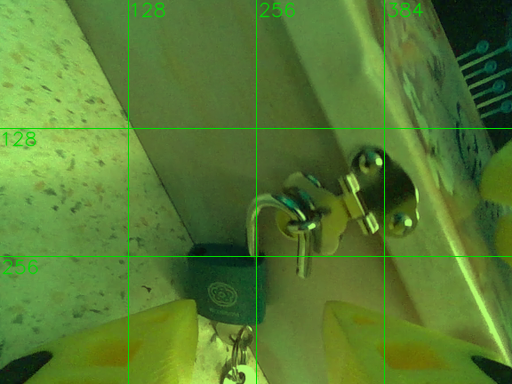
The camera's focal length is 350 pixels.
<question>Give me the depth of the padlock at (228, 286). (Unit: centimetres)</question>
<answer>10.7 cm.</answer>
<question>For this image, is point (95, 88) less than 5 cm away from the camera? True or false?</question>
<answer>False.</answer>
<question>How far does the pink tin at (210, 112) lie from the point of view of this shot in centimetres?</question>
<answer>10.6 cm.</answer>
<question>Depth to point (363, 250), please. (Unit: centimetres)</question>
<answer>9.5 cm.</answer>
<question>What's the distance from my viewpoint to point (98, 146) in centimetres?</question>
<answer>11.5 cm.</answer>
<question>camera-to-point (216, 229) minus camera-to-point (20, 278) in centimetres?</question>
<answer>3.3 cm.</answer>
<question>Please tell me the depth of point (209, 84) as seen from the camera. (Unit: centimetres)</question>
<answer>10.2 cm.</answer>
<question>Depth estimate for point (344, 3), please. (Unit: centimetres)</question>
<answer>7.3 cm.</answer>
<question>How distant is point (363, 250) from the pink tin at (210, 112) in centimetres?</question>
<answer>6.0 cm.</answer>
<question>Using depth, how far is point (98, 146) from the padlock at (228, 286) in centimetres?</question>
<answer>6.3 cm.</answer>
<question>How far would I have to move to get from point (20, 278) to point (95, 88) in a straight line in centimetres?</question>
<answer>6.7 cm.</answer>
